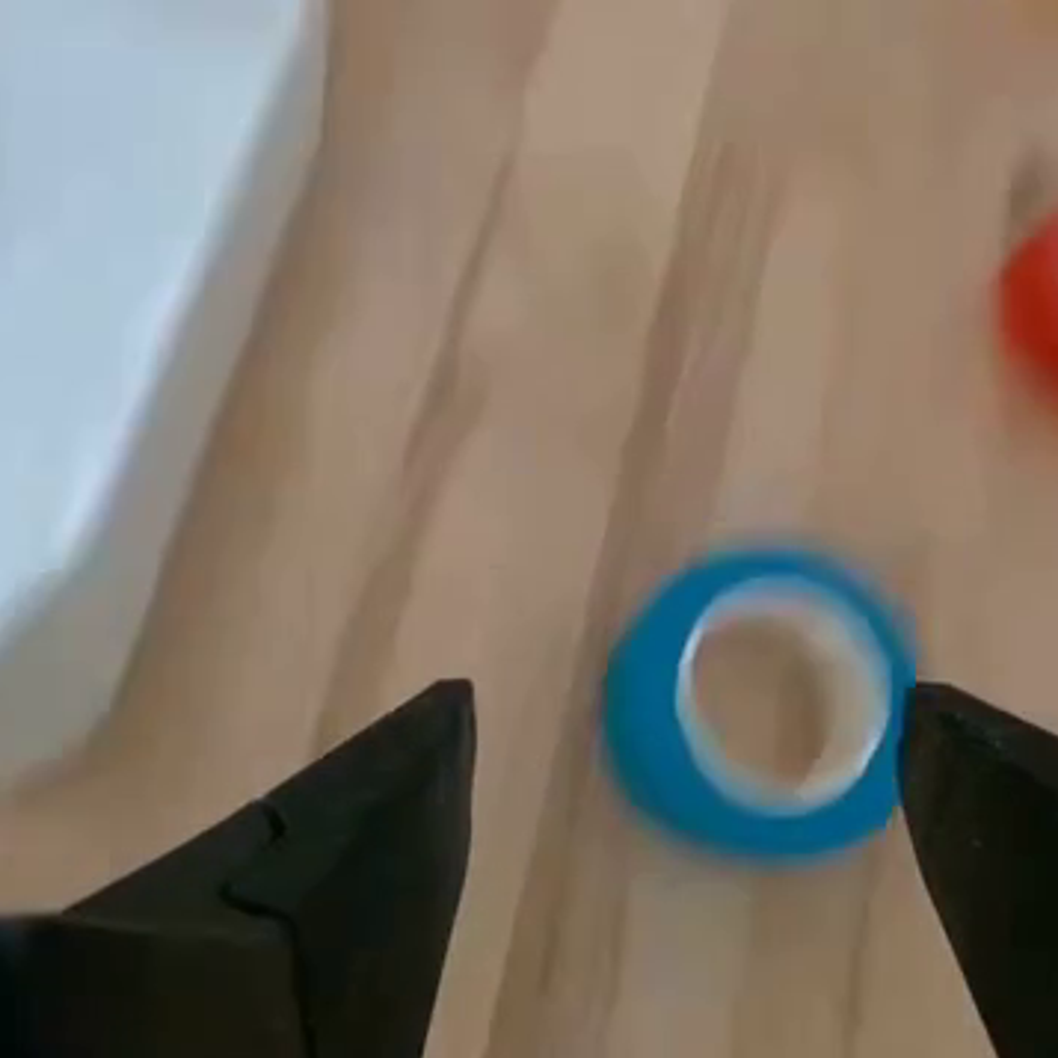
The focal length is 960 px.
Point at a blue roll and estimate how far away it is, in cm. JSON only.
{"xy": [745, 816], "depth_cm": 17.7}
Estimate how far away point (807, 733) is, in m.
0.21
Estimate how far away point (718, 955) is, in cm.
19.2
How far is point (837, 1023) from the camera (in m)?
0.19
